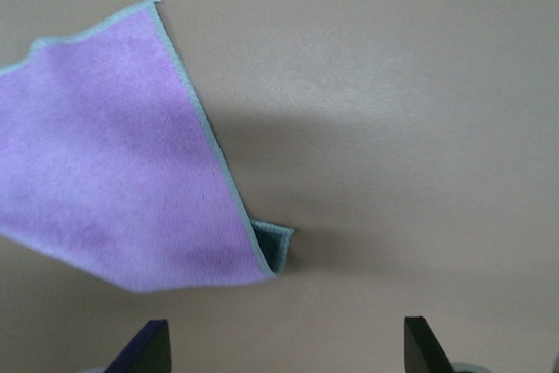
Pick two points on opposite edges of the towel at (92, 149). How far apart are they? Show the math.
Physical size: about 17.8 cm
Edge pixels: (32, 46), (173, 288)
Size in the image = sqrt((173 - 32)^2 + (288 - 46)^2) = 280 px
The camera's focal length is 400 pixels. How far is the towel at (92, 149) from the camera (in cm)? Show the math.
Depth = focal length * physical size / size in the image = 400 * 17.8 / 280 = 25.4 cm
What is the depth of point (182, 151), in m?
0.261
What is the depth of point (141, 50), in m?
0.251
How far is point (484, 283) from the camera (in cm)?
28.3
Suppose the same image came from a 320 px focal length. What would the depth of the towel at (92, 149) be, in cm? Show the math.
Depth = focal length * physical size / size in the image = 320 * 17.8 / 280 = 20.3 cm
